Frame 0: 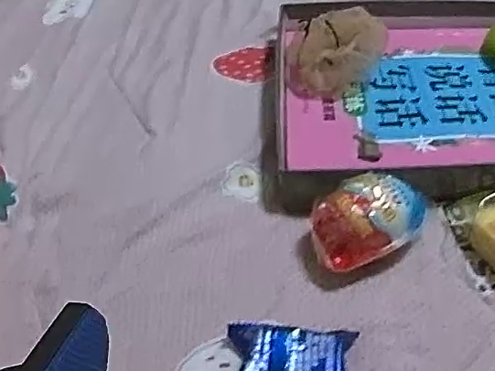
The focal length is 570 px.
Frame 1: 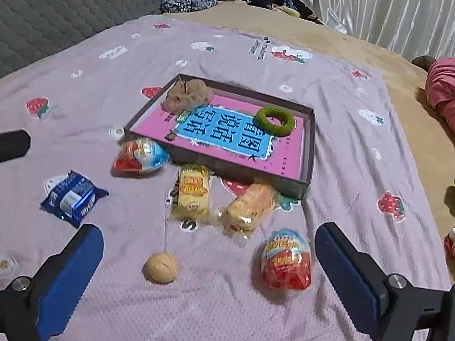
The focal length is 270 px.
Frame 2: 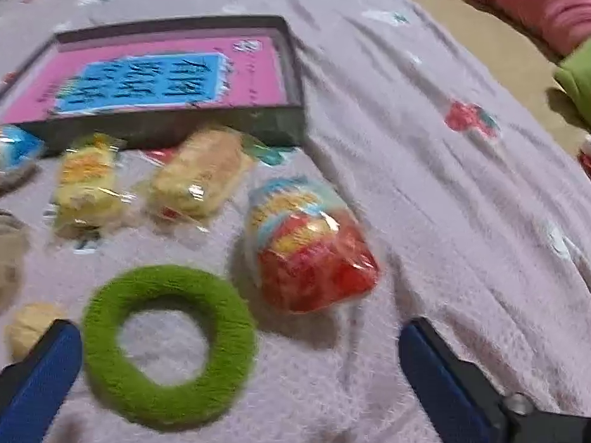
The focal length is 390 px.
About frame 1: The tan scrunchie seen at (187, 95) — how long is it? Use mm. 98 millimetres
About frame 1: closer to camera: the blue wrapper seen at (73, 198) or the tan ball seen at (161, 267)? The tan ball
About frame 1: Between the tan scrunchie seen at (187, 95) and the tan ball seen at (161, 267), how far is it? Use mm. 347 millimetres
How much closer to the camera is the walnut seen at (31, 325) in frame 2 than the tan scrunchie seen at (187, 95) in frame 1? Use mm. 362 millimetres
